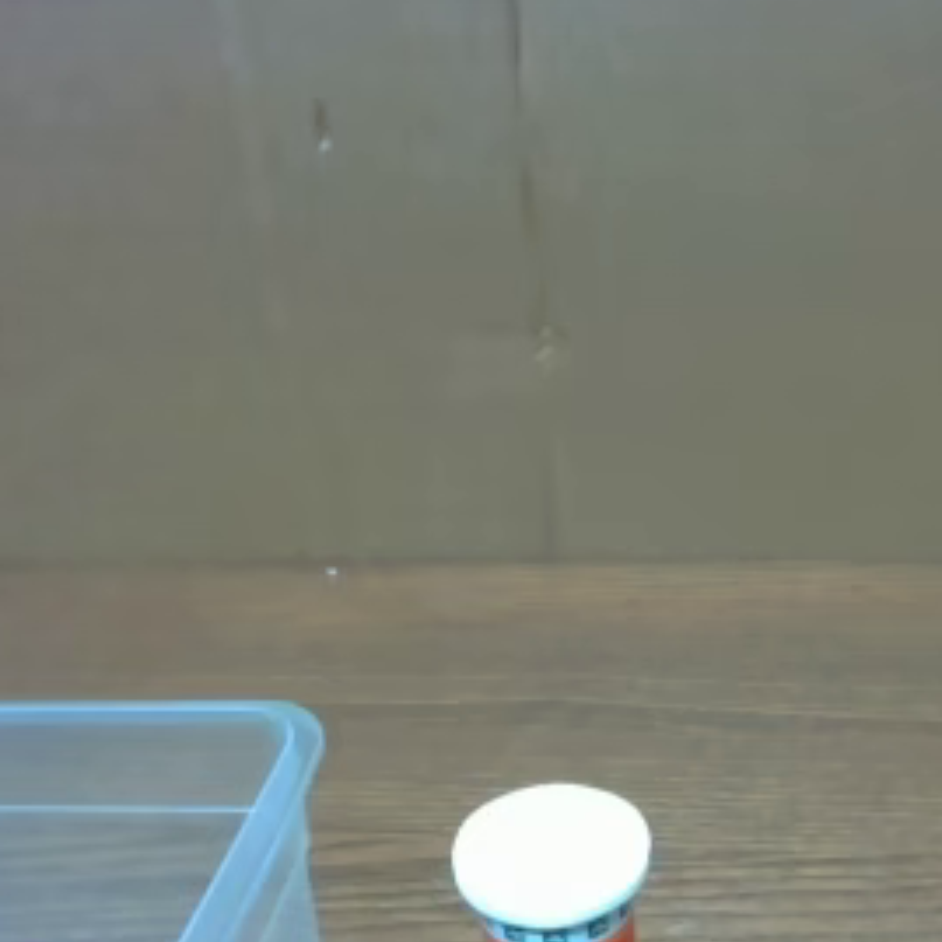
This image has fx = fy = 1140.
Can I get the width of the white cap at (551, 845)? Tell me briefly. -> The white cap at (551, 845) has a width of 1.3 inches.
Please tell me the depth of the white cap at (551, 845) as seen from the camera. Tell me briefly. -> The distance from the camera to the white cap at (551, 845) is 7.8 inches.
